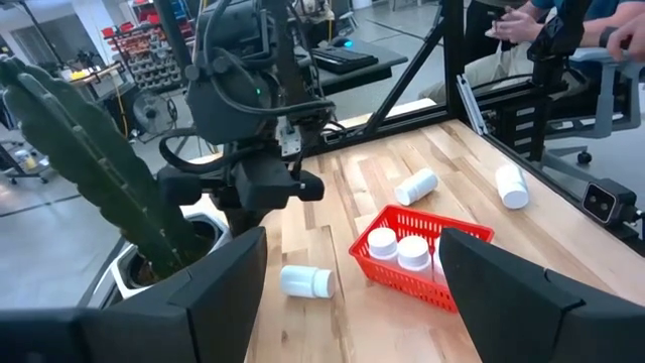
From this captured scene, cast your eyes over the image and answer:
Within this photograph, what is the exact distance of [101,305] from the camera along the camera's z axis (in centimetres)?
47.9

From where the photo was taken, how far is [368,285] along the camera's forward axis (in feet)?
1.356

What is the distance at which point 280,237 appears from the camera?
1.722 ft

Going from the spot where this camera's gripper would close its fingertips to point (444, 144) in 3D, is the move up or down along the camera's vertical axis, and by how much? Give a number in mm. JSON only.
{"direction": "up", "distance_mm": 95}

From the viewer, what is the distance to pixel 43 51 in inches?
122.65

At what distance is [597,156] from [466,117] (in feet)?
4.068

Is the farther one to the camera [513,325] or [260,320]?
[260,320]

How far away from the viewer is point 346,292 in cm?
41.3

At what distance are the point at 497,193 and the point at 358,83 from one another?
882mm

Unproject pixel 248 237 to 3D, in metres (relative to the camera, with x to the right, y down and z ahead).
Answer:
(-0.022, 0.015, 0.095)

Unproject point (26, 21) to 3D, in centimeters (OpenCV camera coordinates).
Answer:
(-276.4, -151.0, 300.2)

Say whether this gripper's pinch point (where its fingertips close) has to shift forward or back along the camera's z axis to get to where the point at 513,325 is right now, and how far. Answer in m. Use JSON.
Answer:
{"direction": "back", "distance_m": 0.038}

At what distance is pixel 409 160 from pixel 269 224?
278 millimetres

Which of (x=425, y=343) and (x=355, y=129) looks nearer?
(x=425, y=343)

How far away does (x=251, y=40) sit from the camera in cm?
27.8

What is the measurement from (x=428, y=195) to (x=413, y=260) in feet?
0.644

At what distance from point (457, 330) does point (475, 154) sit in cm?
32.8

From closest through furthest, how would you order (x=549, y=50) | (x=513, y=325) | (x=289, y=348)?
(x=513, y=325)
(x=289, y=348)
(x=549, y=50)

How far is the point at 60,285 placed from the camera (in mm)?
1809

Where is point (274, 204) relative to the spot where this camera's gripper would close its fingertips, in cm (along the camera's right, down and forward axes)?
(-5.7, -0.1, 19.5)

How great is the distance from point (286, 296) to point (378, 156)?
327 millimetres

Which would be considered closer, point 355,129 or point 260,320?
point 260,320

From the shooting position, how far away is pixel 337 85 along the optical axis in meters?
1.254

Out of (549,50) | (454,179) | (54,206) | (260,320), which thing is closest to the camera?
(260,320)

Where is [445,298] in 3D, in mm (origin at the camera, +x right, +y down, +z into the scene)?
(128, 121, 345)

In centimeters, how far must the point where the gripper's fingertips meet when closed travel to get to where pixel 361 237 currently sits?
31.7

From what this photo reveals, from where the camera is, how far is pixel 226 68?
0.793 ft
